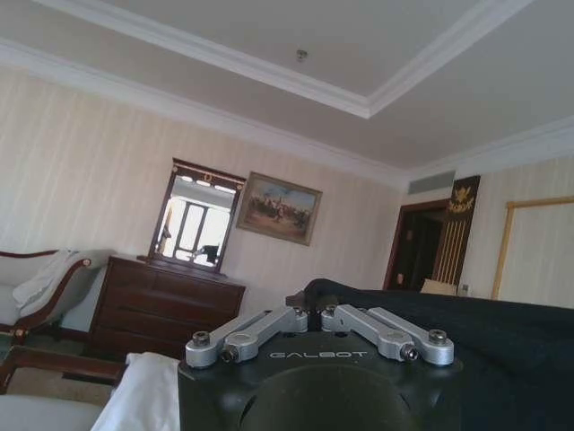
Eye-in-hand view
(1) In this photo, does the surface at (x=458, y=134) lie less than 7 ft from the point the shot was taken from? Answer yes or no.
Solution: No
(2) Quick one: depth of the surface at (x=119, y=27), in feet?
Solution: 8.1 ft
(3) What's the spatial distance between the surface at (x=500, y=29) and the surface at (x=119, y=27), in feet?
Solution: 7.8 ft
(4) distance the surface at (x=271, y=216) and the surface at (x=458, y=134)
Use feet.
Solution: 6.2 ft
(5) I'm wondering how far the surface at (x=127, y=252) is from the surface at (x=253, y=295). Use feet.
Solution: 4.2 ft
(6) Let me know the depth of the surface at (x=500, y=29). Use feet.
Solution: 5.4 ft
